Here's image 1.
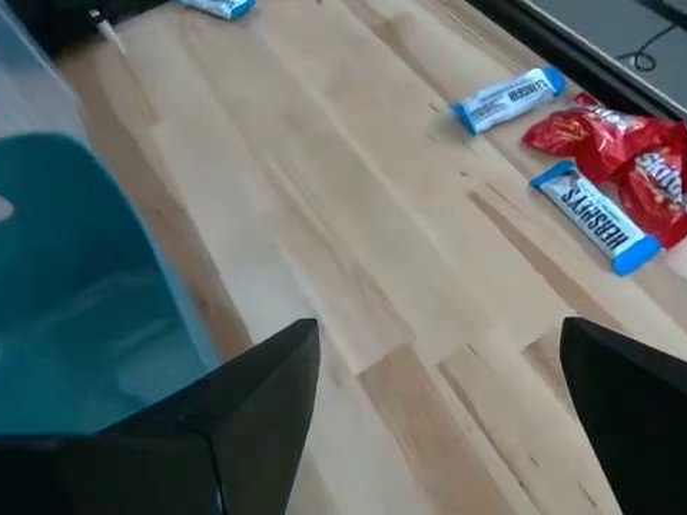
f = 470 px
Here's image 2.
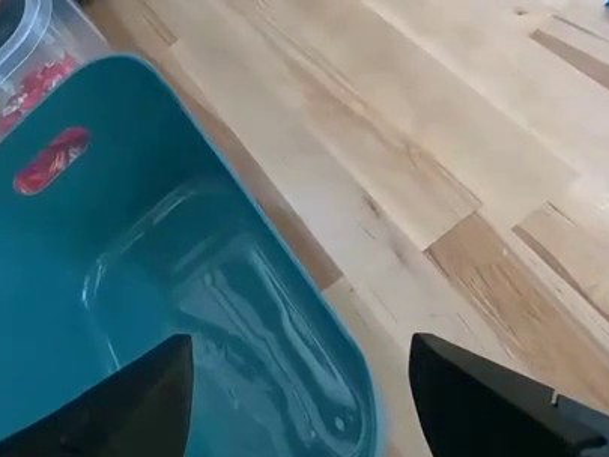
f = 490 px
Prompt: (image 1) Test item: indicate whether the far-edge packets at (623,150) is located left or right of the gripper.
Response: That's right.

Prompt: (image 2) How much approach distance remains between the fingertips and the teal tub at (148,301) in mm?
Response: Around 232 millimetres to go.

